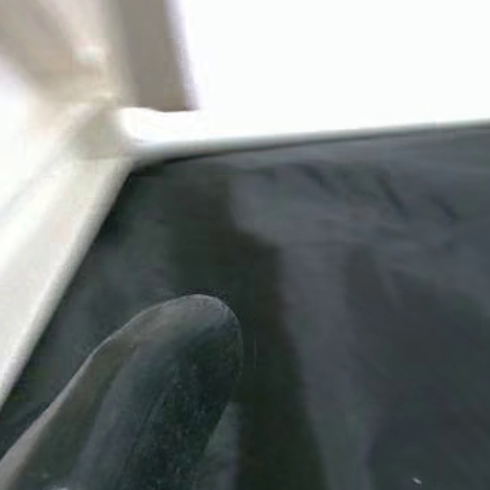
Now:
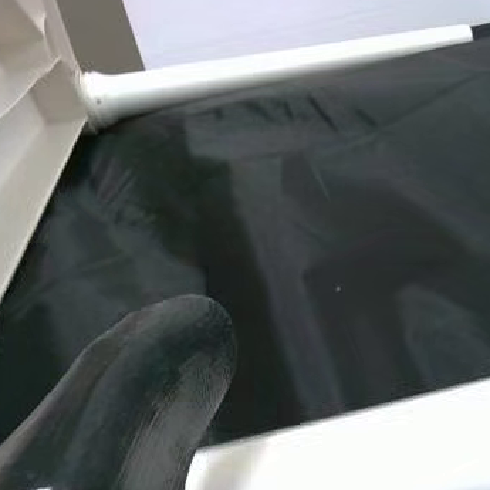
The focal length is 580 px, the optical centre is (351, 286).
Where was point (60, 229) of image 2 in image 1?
[76, 304]
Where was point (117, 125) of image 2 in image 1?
[158, 167]
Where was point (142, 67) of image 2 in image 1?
[196, 106]
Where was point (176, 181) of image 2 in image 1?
[219, 256]
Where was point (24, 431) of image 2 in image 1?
on the gripper
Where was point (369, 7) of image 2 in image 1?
[444, 70]
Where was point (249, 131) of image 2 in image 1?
[307, 204]
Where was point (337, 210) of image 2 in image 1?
[411, 339]
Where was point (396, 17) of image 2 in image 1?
[471, 84]
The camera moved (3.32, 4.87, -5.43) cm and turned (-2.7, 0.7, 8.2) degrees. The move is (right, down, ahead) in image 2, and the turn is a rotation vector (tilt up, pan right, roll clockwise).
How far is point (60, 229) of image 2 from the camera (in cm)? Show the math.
Match in image 1: (76, 304)
Lens distortion: small
With the camera's turn undone = (76, 304) rotated by (2.7, -0.7, -8.2) degrees = (71, 316)
Parallax in y = 316 - 229 = 87 px
Pixels from centre = 316 - 286 = 30 px
Depth = (focal length · move down - pixels from centre · move ahead) / parallax = (580 · 4.87 - 30 · (-5.43)) / 87 = (2824.6 - (-162.9)) / 87 = 2987.5 / 87 = 34.3 cm
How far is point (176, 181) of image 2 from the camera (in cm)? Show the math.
Match in image 1: (219, 256)
Lens distortion: small
With the camera's turn undone = (219, 256) rotated by (2.7, -0.7, -8.2) degrees = (206, 248)
Parallax in y = 248 - 181 = 67 px
Pixels from centre = 248 - 286 = -38 px
Depth = (focal length · move down - pixels from centre · move ahead) / parallax = (580 · 4.87 - (-38) · (-5.43)) / 67 = (2824.6 - 206.34) / 67 = 2618.26 / 67 = 39.1 cm
